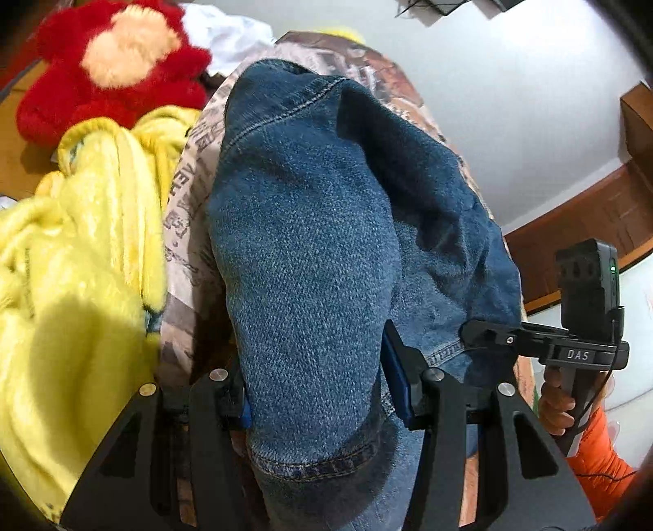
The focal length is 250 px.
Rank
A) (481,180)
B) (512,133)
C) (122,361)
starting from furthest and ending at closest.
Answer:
(481,180), (512,133), (122,361)

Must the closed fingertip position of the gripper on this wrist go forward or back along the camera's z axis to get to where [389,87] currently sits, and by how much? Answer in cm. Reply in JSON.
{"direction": "forward", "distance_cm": 33.3}

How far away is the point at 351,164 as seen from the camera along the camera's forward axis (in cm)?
11.2

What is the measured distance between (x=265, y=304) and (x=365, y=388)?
0.048 metres

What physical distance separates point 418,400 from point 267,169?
108mm

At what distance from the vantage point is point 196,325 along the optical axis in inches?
5.39

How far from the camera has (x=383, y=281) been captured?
103 millimetres

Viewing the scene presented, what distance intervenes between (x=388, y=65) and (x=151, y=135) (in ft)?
1.986

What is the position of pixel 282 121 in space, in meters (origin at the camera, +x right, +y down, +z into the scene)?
(-0.021, -0.068, 0.105)

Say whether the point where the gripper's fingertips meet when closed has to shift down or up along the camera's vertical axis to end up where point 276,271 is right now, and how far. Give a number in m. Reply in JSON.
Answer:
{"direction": "up", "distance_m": 0.032}

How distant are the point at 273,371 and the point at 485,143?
1.863m

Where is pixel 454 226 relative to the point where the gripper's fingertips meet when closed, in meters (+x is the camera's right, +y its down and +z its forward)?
(0.078, -0.057, 0.009)

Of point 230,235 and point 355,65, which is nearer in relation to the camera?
point 230,235

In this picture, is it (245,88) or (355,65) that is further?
(355,65)

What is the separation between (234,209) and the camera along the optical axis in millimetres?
102

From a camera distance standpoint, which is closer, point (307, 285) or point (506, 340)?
point (307, 285)

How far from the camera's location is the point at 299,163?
10.2cm

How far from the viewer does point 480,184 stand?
5.380 feet

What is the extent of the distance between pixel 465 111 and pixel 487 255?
154.3 centimetres

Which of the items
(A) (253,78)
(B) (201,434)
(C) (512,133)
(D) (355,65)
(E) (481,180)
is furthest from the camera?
(E) (481,180)

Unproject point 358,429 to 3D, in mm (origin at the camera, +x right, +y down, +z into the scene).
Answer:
(12, 64, 80)

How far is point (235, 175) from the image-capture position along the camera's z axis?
0.107m

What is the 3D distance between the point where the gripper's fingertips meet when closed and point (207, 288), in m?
0.080

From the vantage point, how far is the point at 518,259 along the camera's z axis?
1777 millimetres

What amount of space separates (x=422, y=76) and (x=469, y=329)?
1.451 meters

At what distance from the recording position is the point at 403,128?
0.109 meters

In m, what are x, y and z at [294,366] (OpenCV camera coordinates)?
(-0.011, 0.035, 0.079)
